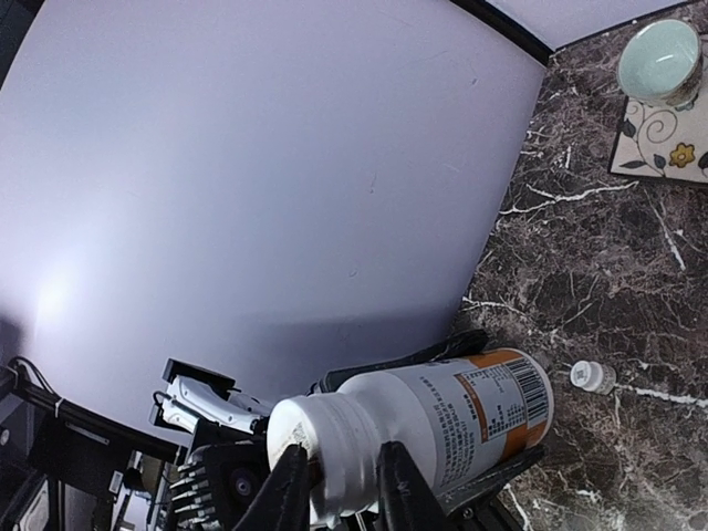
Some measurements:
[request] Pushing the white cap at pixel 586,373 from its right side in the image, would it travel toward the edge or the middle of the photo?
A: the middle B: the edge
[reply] A
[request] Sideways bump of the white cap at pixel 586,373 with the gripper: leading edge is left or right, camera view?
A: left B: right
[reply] B
